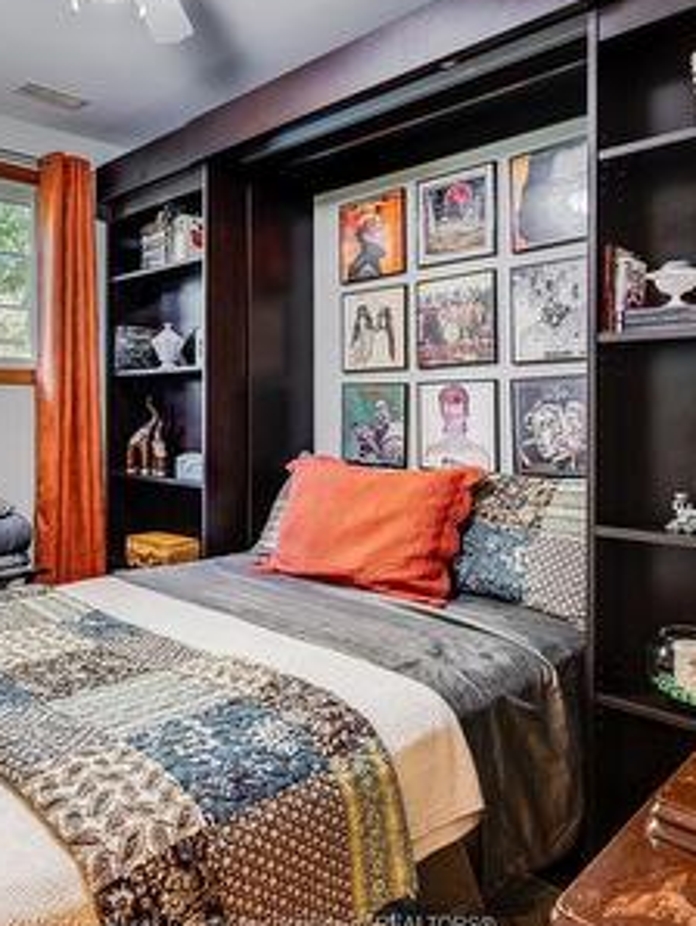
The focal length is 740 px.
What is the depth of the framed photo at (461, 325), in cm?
258.6
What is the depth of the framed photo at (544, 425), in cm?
233.4
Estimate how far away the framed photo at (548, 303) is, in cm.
233.4
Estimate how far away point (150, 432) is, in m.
3.531
